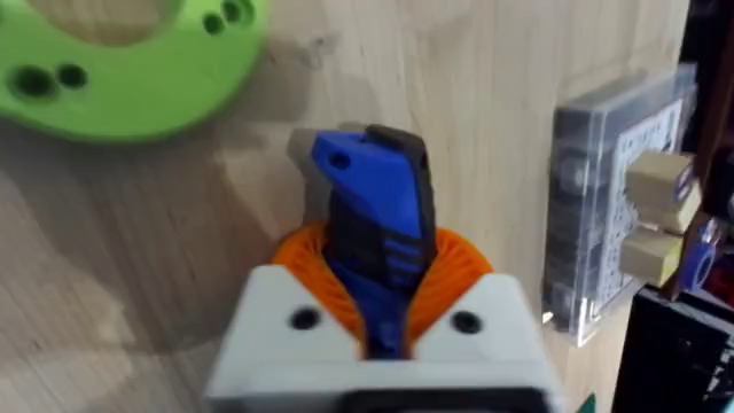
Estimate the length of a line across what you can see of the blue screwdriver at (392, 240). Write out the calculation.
Actual size ≈ 4.7 cm
Edge pixels: (323, 249), (434, 235)
Size in pixels = √((434 − 323)² + (249 − 235)²) = 112 px
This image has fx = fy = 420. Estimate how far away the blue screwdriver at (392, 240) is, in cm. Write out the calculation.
Depth = focal length × actual size / size in pixels = 420 × 4.7 / 112 = 17.6 cm
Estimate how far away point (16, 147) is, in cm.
11.9
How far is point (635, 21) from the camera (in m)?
0.302
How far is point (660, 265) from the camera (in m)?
0.302
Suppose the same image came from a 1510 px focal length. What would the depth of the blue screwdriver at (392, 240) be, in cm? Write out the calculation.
Depth = focal length × actual size / size in pixels = 1510 × 4.7 / 112 = 63.4 cm
